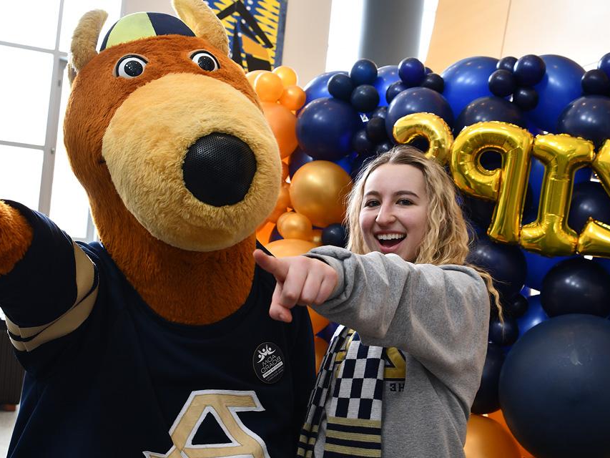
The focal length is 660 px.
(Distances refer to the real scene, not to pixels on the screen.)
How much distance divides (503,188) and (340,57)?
16.1 feet

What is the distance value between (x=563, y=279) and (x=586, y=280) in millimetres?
71

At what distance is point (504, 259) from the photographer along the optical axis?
2307 millimetres

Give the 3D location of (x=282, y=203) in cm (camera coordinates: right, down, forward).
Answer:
(-10, -11, 290)

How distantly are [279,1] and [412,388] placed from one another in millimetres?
5528

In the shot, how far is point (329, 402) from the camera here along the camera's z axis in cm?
117

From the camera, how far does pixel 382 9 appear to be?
4.77m

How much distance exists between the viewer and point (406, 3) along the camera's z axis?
188 inches

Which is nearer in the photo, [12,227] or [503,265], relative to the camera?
[12,227]

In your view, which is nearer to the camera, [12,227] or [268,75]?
[12,227]

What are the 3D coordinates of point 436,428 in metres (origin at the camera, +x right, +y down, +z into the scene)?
(0.22, 0.33, 1.09)

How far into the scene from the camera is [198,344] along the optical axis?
1.02 metres

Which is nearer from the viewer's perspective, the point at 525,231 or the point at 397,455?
the point at 397,455

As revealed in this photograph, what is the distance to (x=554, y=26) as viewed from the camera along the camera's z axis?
593 centimetres

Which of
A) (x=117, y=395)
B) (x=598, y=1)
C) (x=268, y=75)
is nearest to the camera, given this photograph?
(x=117, y=395)

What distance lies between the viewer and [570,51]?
5.77 meters

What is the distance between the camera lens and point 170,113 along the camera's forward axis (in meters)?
0.90

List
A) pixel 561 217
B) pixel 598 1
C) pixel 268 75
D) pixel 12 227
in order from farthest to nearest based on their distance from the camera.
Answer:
pixel 598 1
pixel 268 75
pixel 561 217
pixel 12 227

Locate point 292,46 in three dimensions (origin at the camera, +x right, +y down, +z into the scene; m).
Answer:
(-0.12, -1.72, 6.20)

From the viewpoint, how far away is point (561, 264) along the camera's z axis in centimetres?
233

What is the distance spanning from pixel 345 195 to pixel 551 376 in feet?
3.38

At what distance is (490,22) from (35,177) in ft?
15.3

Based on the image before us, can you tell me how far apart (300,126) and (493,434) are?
1.40m
